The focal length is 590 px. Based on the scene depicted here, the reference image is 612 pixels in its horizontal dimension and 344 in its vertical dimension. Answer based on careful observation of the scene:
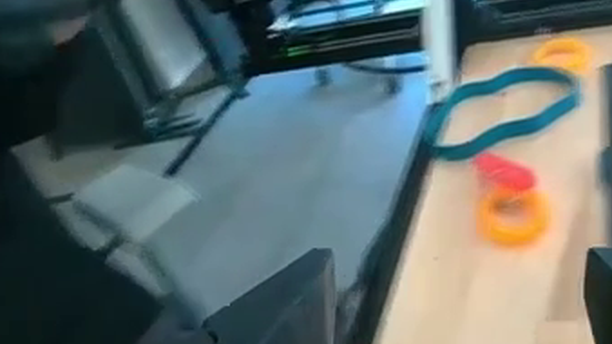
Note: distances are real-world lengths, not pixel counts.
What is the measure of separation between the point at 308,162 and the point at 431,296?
175.5cm

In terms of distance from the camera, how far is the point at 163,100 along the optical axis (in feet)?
9.676

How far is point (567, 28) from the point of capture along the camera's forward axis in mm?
545

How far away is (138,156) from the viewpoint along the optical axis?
2.668 metres

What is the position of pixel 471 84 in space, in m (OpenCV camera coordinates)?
(0.152, -0.080, 0.520)

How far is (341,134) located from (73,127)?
139.4 centimetres

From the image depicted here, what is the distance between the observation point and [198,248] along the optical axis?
195.8cm

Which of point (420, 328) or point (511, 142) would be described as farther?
point (511, 142)

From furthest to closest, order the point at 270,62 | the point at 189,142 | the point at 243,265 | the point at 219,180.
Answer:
the point at 189,142
the point at 219,180
the point at 243,265
the point at 270,62

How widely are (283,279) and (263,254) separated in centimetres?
172.9

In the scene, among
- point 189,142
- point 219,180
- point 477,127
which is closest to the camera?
point 477,127

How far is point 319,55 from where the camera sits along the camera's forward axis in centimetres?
69.8

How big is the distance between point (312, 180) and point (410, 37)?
1.391m

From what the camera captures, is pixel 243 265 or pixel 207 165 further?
pixel 207 165

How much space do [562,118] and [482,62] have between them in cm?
13.3

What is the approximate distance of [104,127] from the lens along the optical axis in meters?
2.862

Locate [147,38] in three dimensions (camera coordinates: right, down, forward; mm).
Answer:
(-719, -622, 2911)

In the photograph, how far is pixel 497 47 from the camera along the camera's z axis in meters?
0.570

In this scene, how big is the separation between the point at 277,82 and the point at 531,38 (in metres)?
2.240

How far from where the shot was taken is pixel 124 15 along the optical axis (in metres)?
2.756

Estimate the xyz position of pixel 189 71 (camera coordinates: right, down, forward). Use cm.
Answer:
(-57.0, -50.9, 312.2)

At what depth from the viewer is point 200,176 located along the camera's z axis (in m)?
2.322
